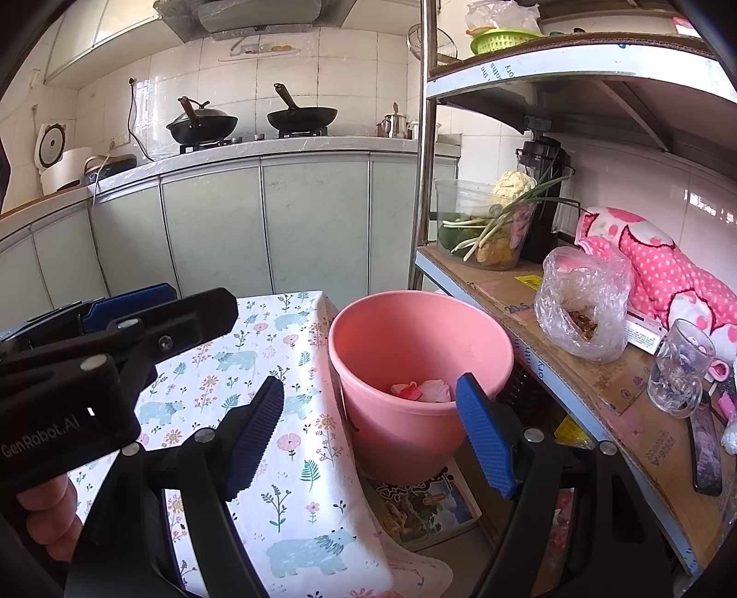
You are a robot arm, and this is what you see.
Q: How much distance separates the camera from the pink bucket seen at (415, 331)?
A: Looks like 44.2 cm.
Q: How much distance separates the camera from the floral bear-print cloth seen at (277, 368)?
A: Looks like 33.3 cm.
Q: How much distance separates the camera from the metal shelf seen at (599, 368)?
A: Looks like 25.6 cm.
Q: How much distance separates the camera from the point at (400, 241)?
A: Looks like 114.7 cm.
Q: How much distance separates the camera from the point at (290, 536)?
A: Looks like 15.5 cm.
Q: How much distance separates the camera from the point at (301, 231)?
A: Looks like 101.4 cm.
